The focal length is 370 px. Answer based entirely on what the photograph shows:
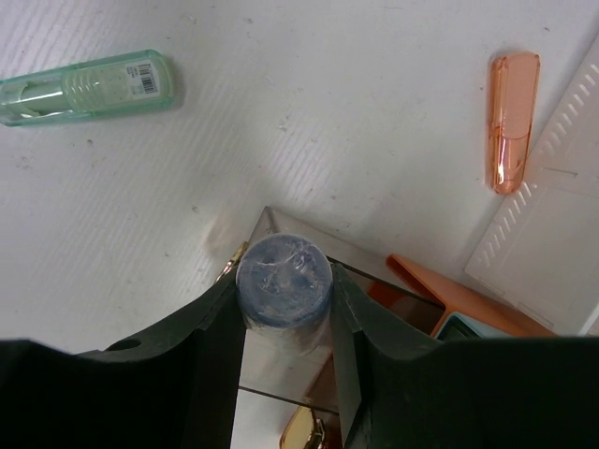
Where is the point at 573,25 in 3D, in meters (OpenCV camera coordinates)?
(0.165, -0.122, 0.223)

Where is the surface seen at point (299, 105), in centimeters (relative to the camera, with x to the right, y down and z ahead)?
(-0.1, -6.8, 20.6)

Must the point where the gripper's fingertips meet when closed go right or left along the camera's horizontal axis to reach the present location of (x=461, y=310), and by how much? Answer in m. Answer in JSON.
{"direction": "right", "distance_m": 0.084}

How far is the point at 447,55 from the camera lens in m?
0.213

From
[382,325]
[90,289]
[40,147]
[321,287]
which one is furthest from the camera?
[90,289]

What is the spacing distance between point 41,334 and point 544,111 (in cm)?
34.1

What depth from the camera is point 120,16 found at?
0.177 metres

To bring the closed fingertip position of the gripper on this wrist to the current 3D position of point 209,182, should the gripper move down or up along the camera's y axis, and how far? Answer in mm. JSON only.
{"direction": "up", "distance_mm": 44}

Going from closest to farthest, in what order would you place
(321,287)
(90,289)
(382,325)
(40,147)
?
(382,325) < (321,287) < (40,147) < (90,289)

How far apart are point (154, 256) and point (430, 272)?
17.4cm

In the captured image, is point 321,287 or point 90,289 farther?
point 90,289

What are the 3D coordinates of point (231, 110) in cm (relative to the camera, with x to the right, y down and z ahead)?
(-3.8, -6.3, 20.0)

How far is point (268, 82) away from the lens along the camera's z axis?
19.9cm

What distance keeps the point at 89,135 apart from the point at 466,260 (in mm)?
247

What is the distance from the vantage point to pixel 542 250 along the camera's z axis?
0.212 metres

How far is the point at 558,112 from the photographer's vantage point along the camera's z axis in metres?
0.233

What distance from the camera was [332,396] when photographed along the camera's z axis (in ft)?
0.765

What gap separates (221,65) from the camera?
0.631ft

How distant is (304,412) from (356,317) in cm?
16.9

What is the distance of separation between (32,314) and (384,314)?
0.215m

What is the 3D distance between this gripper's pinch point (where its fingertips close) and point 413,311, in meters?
0.083

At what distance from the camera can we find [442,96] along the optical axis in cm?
22.0

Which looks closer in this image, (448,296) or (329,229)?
(448,296)

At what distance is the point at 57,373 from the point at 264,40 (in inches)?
7.53

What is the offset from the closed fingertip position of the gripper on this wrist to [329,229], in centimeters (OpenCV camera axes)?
(2.3, -1.8, 8.3)

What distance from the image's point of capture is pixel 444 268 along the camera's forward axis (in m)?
0.258

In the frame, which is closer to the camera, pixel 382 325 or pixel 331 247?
pixel 382 325
